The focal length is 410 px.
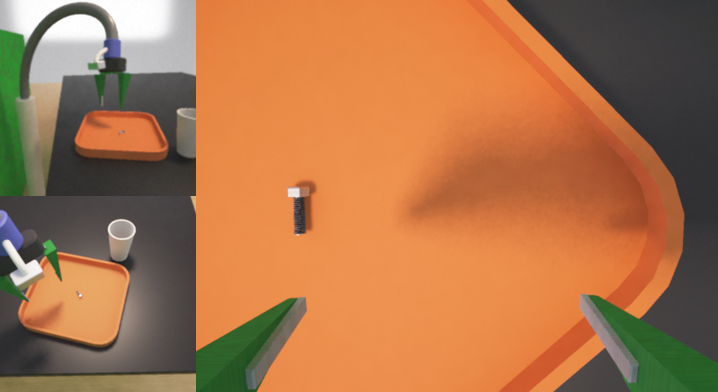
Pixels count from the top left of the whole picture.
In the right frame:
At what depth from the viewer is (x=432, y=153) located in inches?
7.55

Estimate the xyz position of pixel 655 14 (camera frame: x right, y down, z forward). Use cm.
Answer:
(8.7, -7.9, 17.9)

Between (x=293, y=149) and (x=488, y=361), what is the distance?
0.138 m

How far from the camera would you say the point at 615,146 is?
17.5 centimetres

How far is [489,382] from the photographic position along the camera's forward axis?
19.6 cm

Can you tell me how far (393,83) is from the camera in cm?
19.2

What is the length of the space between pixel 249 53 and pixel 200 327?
141 mm

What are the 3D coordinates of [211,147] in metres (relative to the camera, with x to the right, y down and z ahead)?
(-0.122, -0.024, 0.205)

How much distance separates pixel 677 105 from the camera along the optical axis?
0.181 m

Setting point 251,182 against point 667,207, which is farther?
point 251,182

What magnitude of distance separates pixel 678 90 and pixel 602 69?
0.111 feet

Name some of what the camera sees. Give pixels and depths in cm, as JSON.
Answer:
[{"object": "tray", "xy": [417, 195], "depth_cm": 19.4}, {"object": "bolt", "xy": [299, 207], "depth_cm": 19.5}]

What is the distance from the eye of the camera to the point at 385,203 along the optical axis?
0.196 metres

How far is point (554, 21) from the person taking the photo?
18.4 cm

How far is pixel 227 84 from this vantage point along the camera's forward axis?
20.2 cm

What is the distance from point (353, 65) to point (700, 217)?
0.566ft

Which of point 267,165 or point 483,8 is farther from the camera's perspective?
point 267,165
